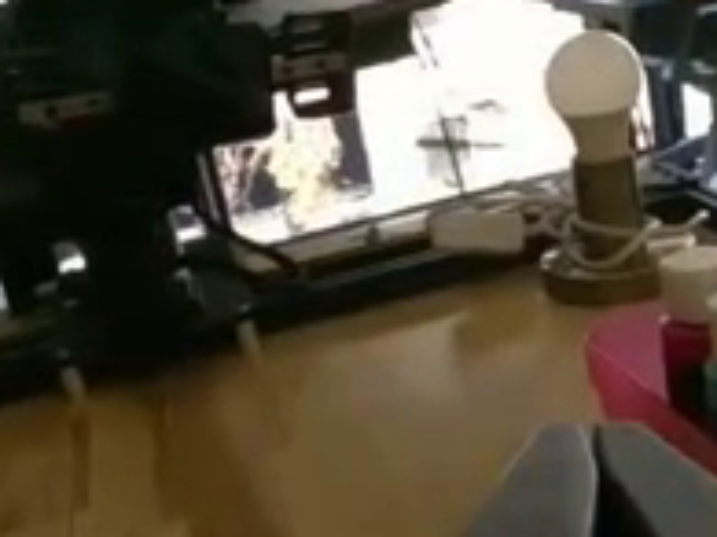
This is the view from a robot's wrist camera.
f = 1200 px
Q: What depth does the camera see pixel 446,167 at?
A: Maybe 149.6 inches.
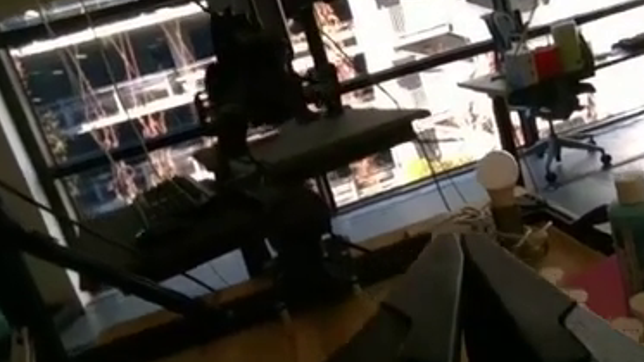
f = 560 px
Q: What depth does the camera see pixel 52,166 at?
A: Maybe 147.8 inches.
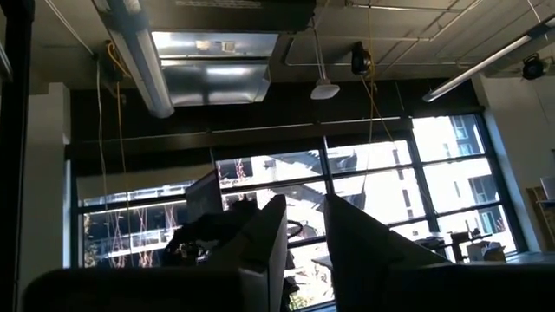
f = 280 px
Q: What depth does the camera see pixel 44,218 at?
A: Maybe 114.8 inches.
